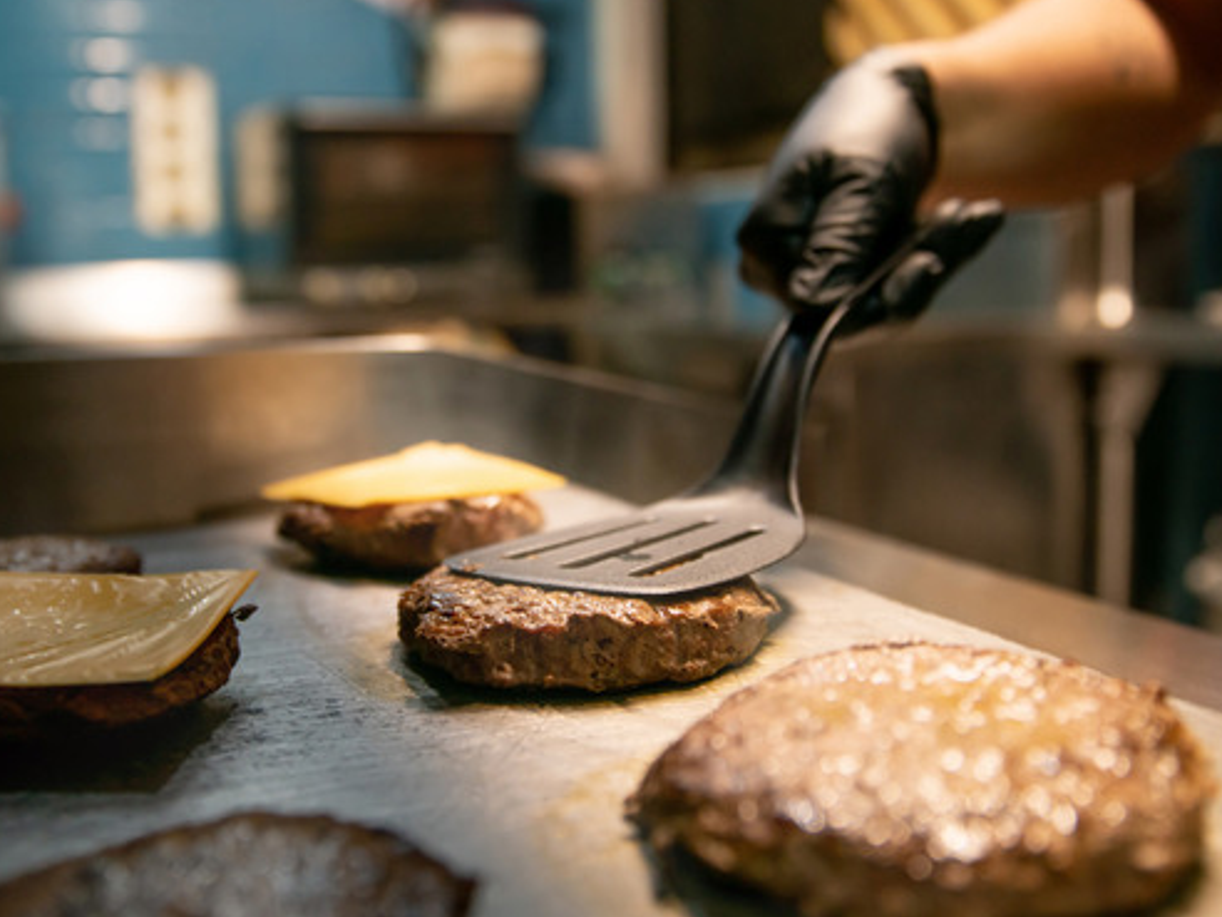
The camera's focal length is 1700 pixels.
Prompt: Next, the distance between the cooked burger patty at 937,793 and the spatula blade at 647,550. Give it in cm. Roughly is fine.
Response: Straight line: 15 centimetres.

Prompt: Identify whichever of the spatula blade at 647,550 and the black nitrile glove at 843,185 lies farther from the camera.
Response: The black nitrile glove is the farther one.

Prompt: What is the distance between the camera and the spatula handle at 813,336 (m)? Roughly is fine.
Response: I'd say 0.52 metres.

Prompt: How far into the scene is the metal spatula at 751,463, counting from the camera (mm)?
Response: Approximately 511 millimetres.

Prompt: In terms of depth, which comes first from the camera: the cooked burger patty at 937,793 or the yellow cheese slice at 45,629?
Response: The cooked burger patty is closer to the camera.

